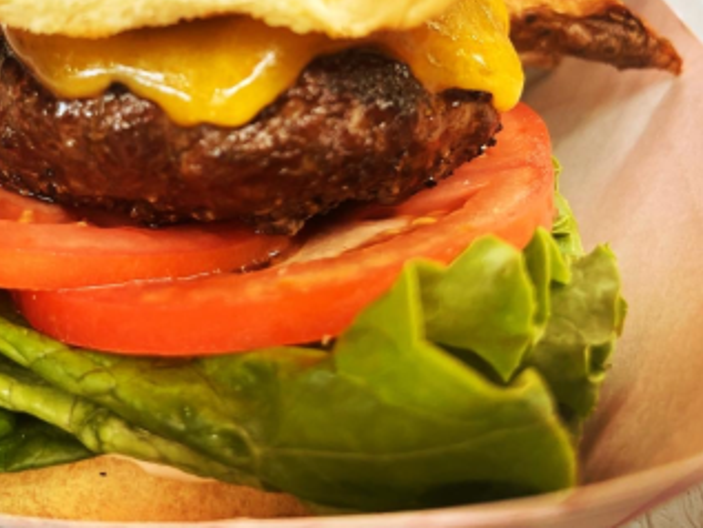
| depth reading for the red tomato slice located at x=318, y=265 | 239 millimeters. |
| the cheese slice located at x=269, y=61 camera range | 235 millimeters. |
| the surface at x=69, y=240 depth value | 245 millimeters. |
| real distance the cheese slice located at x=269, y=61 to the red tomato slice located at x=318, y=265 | 33 millimeters. |
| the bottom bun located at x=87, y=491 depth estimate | 247 millimeters. |
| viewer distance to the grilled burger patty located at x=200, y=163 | 236 millimeters. |
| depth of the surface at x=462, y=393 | 210 millimeters. |
